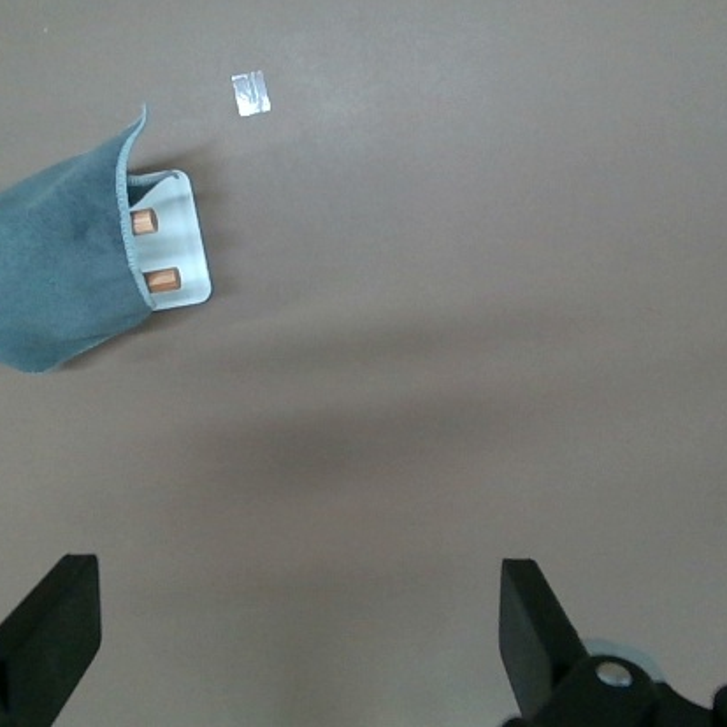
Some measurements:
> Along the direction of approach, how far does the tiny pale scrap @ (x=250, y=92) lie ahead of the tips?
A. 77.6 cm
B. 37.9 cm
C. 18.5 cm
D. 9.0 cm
B.
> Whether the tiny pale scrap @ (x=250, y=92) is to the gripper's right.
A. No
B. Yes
A.
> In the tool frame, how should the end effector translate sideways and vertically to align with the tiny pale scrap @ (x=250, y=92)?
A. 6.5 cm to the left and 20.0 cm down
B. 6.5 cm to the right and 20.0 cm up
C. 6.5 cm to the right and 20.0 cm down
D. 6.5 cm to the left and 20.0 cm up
D.
